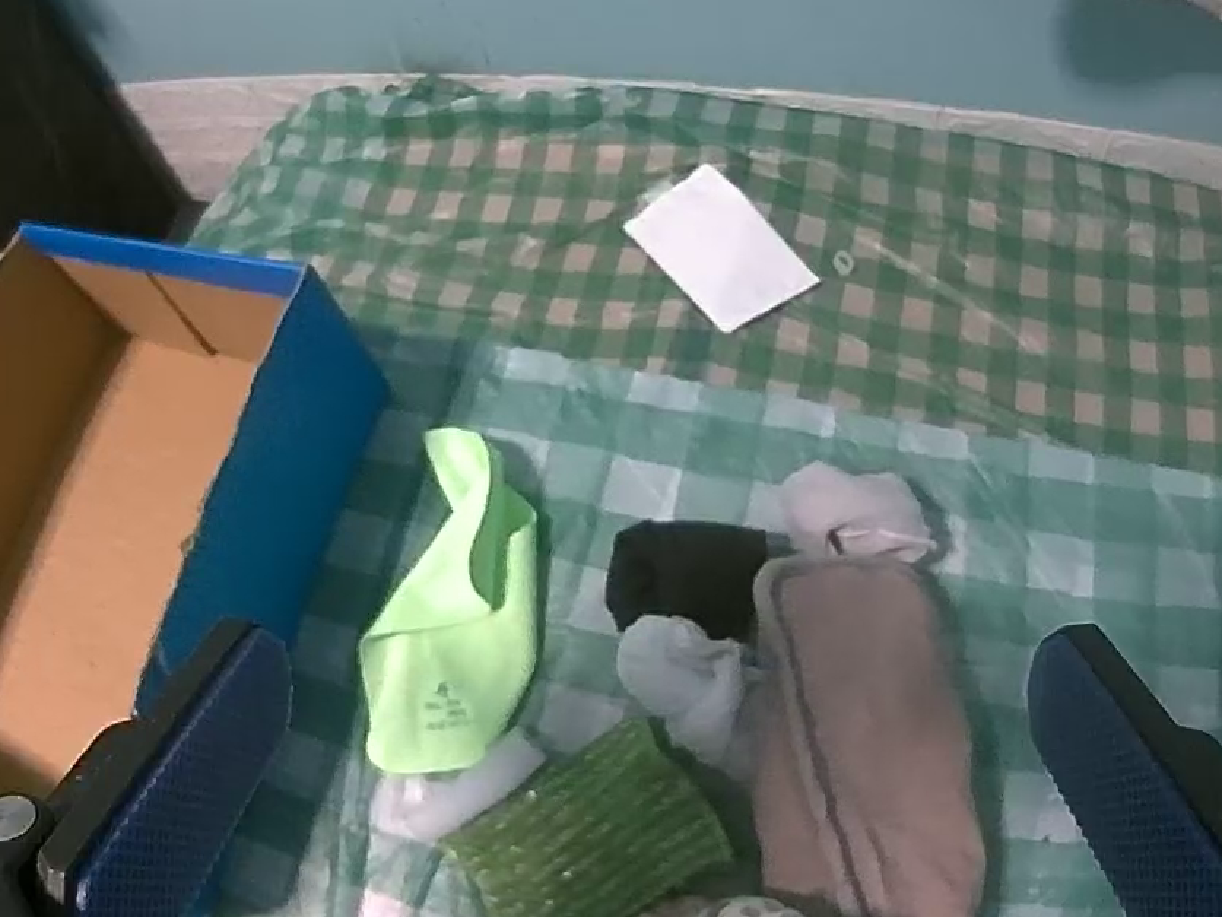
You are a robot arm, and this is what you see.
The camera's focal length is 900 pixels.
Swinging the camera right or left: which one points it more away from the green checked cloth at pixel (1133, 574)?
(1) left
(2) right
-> 1
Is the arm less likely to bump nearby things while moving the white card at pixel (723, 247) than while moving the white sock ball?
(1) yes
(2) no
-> 2
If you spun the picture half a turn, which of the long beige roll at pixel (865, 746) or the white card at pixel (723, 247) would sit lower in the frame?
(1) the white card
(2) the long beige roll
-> 1
